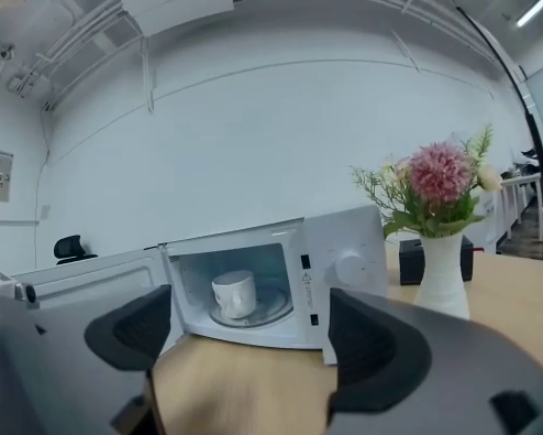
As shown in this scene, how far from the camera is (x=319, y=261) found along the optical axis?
0.713 ft

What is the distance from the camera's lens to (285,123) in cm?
101.9

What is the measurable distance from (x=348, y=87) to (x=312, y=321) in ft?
5.006

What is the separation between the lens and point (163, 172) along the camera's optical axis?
963mm

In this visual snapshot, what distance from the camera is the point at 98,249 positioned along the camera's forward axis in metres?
0.905

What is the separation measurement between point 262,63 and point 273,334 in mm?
1646

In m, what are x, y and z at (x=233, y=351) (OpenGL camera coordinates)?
(-0.072, -0.288, -0.296)

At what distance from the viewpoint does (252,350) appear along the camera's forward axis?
0.297 metres

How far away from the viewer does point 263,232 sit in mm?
271

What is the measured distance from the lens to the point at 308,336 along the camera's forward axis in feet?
0.854

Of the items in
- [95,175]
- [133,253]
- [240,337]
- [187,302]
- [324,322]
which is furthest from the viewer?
[95,175]

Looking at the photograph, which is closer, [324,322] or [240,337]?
[324,322]

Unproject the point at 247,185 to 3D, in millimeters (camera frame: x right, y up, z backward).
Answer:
(-142, 195, -991)

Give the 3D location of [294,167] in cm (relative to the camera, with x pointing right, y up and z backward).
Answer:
(14.4, 30.6, -101.0)

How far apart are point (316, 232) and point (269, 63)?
150.4 centimetres

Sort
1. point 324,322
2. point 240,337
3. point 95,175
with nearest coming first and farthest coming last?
1. point 324,322
2. point 240,337
3. point 95,175

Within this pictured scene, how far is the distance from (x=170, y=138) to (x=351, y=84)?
145.6 cm

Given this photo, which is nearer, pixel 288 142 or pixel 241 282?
pixel 241 282

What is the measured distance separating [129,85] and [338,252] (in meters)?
2.089

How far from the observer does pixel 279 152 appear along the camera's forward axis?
3.310ft

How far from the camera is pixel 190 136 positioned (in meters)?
0.984

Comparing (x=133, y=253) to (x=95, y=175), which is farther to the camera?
(x=95, y=175)

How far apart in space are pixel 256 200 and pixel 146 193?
0.776m
